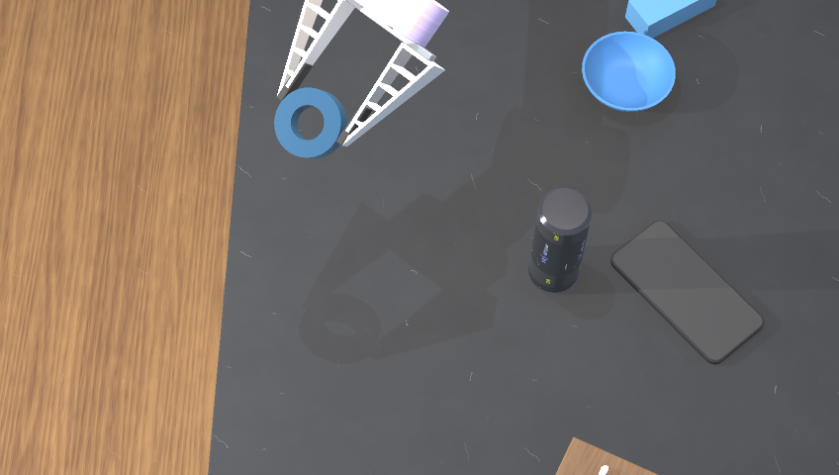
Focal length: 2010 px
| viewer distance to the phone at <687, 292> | 2.1m |
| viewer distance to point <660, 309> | 2.1m |
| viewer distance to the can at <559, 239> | 2.0m |
